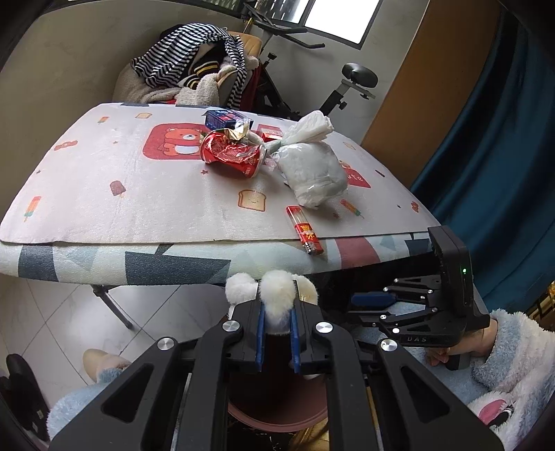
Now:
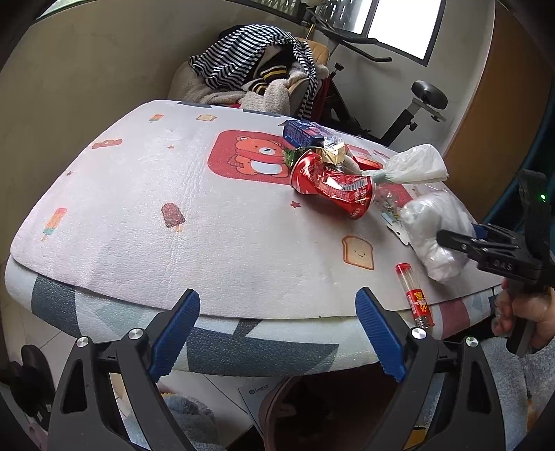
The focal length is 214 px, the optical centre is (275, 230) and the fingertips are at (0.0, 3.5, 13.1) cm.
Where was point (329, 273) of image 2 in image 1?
[223, 213]
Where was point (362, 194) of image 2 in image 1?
[250, 157]
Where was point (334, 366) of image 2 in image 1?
[229, 276]
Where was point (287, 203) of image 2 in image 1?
[199, 171]
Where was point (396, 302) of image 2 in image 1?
[284, 233]
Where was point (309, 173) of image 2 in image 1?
[210, 147]
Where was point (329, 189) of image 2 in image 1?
[224, 156]
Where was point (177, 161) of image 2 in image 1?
[120, 152]
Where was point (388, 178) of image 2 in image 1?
[282, 144]
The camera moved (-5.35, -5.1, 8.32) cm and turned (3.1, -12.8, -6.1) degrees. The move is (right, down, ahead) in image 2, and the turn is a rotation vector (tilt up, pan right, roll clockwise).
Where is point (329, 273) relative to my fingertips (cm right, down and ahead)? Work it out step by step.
In image 1: (223, 213)
Lens distortion: small
Without the rotation = (223, 213) rotated by (-3.1, 12.8, 6.1) degrees = (273, 222)
Parallax in x = 273 − 329 = -56 px
Pixels from centre = 273 − 275 = -2 px
Depth = (focal length × move right − pixels from centre × move ahead) / parallax = (214 × (-5.35) − (-2) × 8.32) / (-56) = (-1144.9 − (-16.64)) / (-56) = -1128.26 / (-56) = 20.1 cm
Right of the camera ≈ 5.2 cm
Down from the camera ≈ 4.2 cm
Offset = (right, down, depth) − fingertips = (5.2, 4.2, 20.1) − (0.0, 3.5, 13.1) = (5.2, 0.7, 7.0) cm
Between the fingers? no
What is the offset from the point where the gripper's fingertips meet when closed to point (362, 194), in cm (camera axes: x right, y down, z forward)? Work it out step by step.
In image 1: (250, 157)
Lens distortion: too large to triangulate
Estimated depth ≈ 22.0 cm
Right of the camera ≈ 9.6 cm
Down from the camera ≈ -4.0 cm
Offset = (right, down, depth) − fingertips = (9.6, -4.0, 22.0) − (0.0, 3.5, 13.1) = (9.6, -7.5, 8.9) cm
Between the fingers? no
